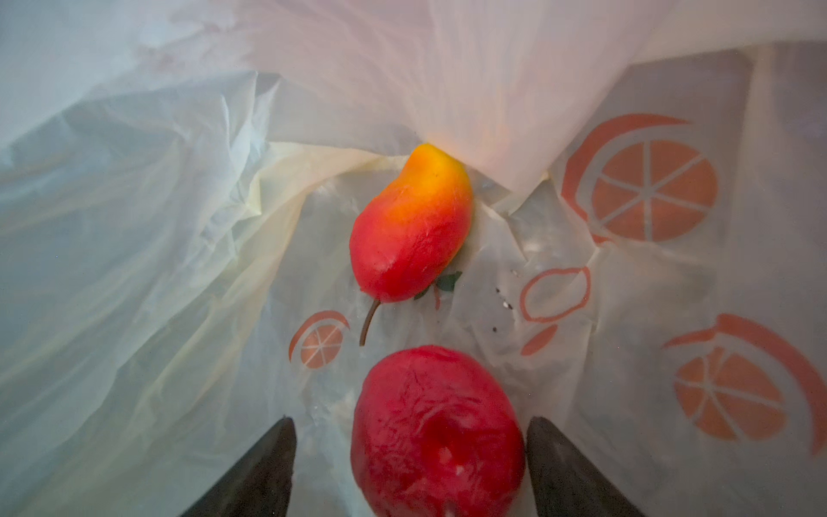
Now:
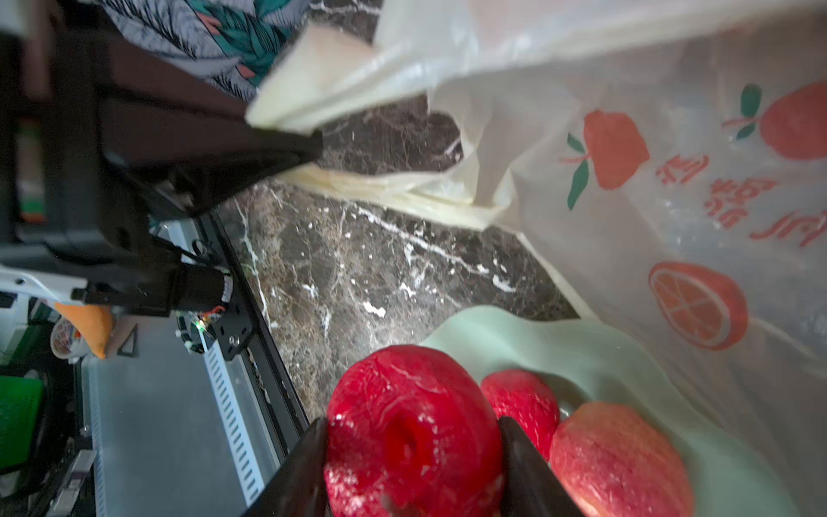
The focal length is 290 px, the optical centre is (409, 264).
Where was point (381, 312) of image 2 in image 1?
out of view
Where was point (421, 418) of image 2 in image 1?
moved
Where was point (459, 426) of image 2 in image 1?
moved
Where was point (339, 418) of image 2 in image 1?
moved
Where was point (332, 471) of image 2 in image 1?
moved
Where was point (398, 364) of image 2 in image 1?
moved
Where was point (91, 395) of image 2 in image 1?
out of view
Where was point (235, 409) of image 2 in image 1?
out of view
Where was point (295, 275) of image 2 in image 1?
out of view
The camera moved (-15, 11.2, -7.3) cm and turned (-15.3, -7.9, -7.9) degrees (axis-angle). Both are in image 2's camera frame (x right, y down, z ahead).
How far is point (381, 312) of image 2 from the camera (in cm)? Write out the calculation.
Match in image 1: out of view, so can't triangulate
Depth ≈ 30.6 cm
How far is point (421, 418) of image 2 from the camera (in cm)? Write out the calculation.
Match in image 1: it moved, so can't triangulate
Depth ≈ 7.7 cm
